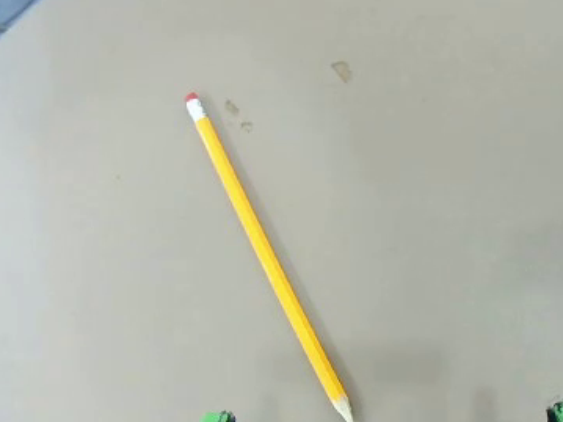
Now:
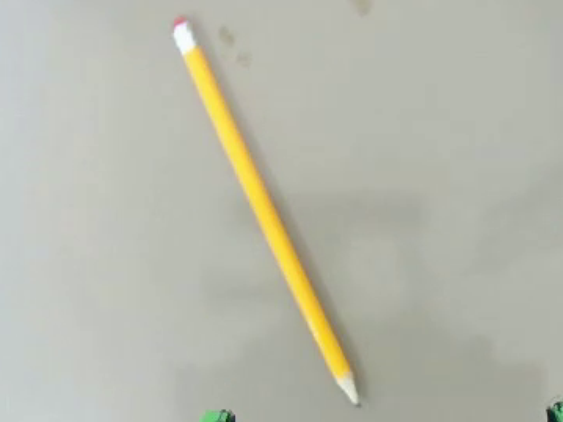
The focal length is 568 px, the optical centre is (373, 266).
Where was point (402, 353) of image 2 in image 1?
[395, 380]
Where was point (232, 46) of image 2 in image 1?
[237, 116]
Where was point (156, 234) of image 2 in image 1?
[169, 281]
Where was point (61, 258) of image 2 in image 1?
[83, 307]
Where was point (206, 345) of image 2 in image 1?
[213, 382]
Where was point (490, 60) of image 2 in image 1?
[457, 111]
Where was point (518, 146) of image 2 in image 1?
[487, 182]
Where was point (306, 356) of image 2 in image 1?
[305, 388]
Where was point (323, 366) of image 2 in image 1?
[322, 396]
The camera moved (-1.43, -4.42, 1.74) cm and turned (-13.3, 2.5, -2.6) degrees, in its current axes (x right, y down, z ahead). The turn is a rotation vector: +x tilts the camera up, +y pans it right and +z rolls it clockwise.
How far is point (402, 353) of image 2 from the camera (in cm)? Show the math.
Same point in image 1: (395, 380)
Lens distortion: small
With the camera's turn undone = (395, 380) rotated by (13.3, -2.5, 2.6) degrees = (368, 247)
Disparity in y = 247 - 353 = -106 px
Pixels from centre = 247 - 266 = -19 px
Depth = (focal length × move down - pixels from centre × move ahead) / disparity = (568 × (-4.42) - (-19) × 1.74) / (-106) = (-2510.56 - (-33.06)) / (-106) = -2477.5 / (-106) = 23.4 cm
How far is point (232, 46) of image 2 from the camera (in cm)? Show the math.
Same point in image 1: (237, 116)
Lens distortion: too large to triangulate
Estimated depth ≈ 22.5 cm
